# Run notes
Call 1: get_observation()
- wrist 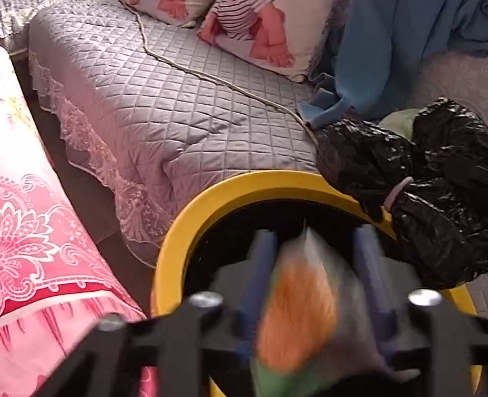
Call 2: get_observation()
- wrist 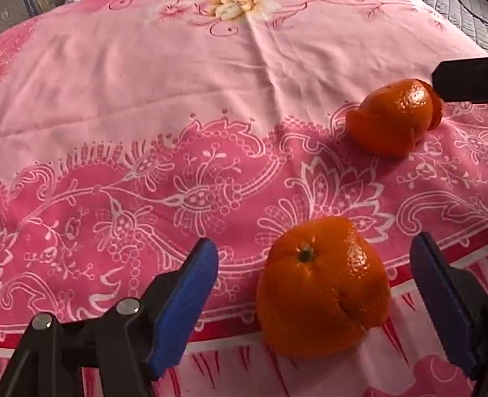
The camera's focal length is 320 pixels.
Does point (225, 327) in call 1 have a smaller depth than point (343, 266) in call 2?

yes

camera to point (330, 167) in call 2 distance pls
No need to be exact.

0.18m

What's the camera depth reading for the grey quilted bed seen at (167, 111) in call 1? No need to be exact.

0.54m

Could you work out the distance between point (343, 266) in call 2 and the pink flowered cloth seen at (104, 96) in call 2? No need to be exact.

0.22m

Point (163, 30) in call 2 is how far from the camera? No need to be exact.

0.29m

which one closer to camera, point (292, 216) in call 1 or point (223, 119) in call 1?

point (292, 216) in call 1

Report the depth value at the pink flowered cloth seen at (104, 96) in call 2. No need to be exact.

0.24m

